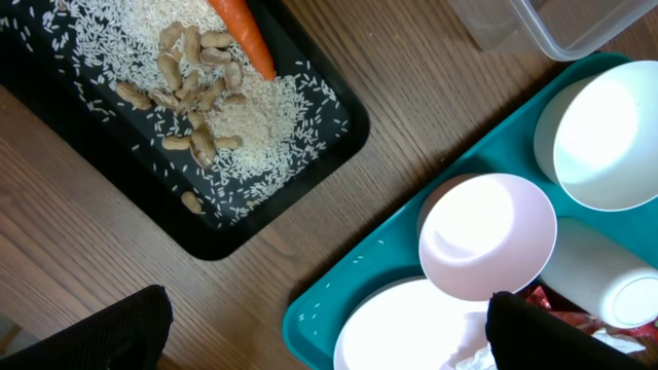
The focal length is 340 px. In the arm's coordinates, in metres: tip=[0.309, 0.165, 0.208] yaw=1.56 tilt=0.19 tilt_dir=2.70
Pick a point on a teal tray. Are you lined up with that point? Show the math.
Teal tray: at (380, 262)
Going straight down, the gripper lands at: (309, 158)
Error right in the image ≈ 0.070 m
Error up in the image ≈ -0.107 m
Image right, in the arm's axes = (cos(yaw), sin(yaw)) = (cos(1.56), sin(1.56)) = (0.011, 1.000)
Image up, in the arm's axes = (-sin(yaw), cos(yaw)) = (-1.000, 0.011)
Move = error right × image right + error up × image up = 0.070 × (0.011, 1.000) + (-0.107) × (-1.000, 0.011) = (0.108, 0.069) m
New position = tip + move = (0.309, 0.165) + (0.108, 0.069) = (0.417, 0.234) m
Length of the move = √(0.108² + 0.069²) = 0.128 m
Lined up (within 0.02 m)? 0.128 ≥ 0.02, so no
